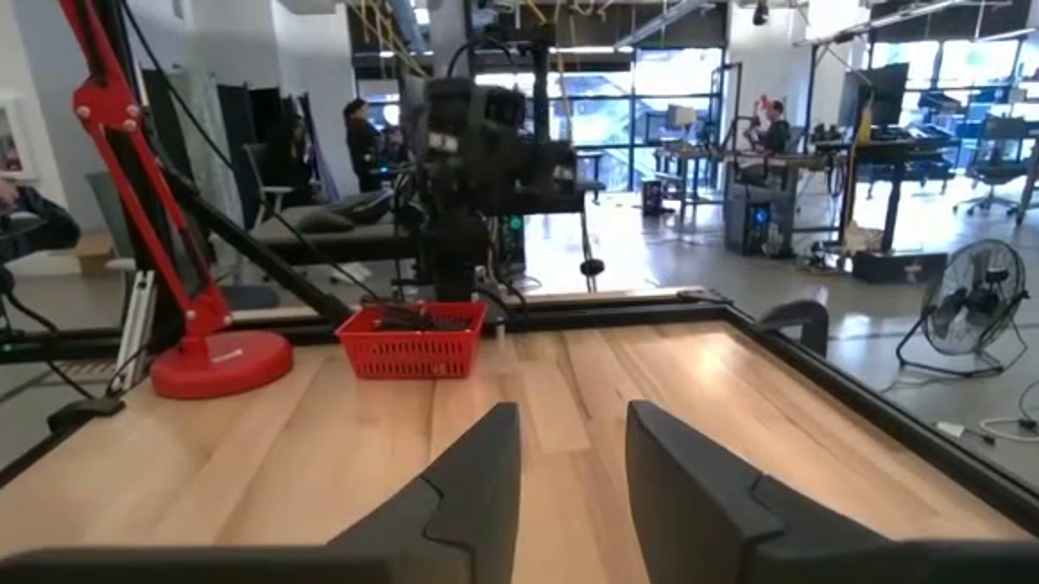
Input: I want to know how far the red plastic bin is from the camera. No need to be exact. Tell me briefly.
Output: It's roughly 607 millimeters from the lens.
Input: What length does the red plastic bin have? No need to be exact. Tell me briefly.
Output: 143 millimeters, roughly.
